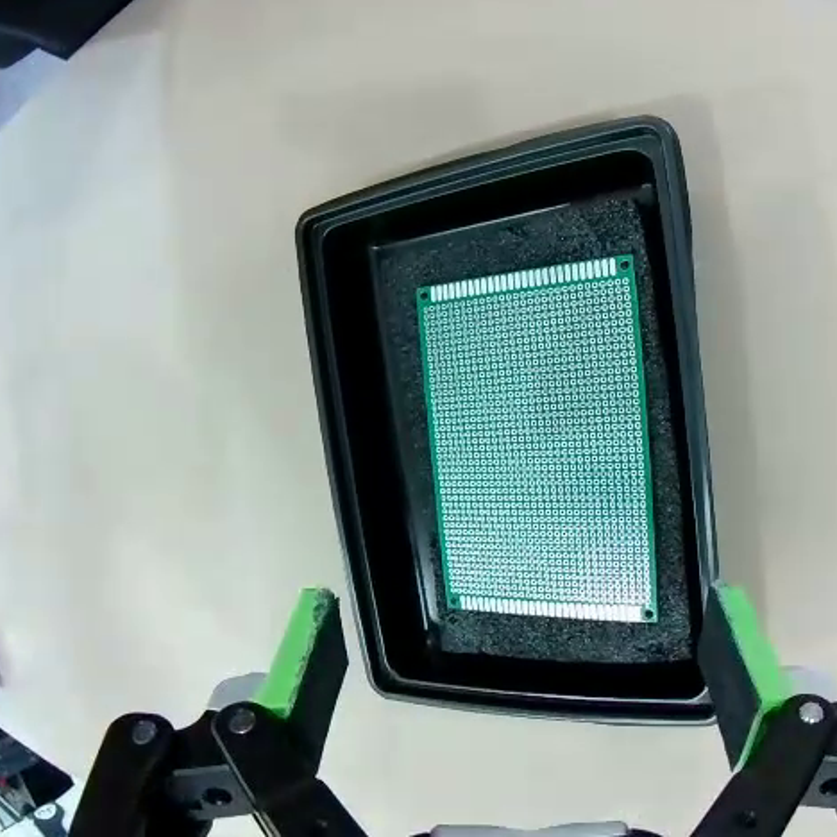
the thin bright-green perforated PCB longest visible dimension = 12.5 centimeters
farther item, the thin bright-green perforated PCB vs the shallow black rectangular tray = the thin bright-green perforated PCB
